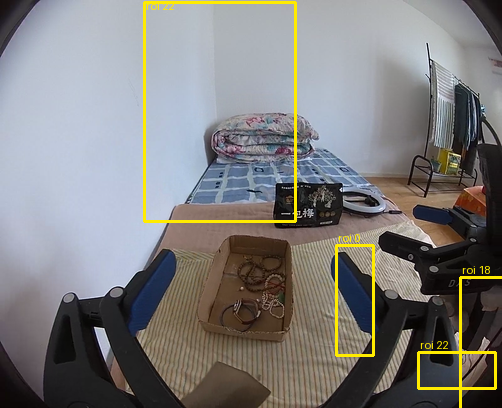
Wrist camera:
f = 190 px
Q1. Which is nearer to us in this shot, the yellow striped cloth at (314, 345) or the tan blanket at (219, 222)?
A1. the yellow striped cloth

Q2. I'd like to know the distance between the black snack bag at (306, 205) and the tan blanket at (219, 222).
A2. 303 mm

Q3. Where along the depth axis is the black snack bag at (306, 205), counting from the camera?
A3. 616 mm

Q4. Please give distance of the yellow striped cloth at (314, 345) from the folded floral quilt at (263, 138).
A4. 1213 mm

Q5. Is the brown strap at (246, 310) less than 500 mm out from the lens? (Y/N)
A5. Y

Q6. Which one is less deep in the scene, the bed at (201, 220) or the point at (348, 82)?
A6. the bed at (201, 220)

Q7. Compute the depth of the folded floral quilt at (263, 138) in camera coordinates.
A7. 1276 mm

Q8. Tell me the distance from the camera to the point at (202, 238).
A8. 593 mm

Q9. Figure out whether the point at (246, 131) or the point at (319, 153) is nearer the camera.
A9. the point at (246, 131)

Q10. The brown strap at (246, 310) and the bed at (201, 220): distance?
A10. 401 mm

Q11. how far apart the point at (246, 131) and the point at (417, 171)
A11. 2196 mm

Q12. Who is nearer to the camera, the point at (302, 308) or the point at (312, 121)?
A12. the point at (302, 308)

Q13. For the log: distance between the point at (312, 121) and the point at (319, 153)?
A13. 340 mm

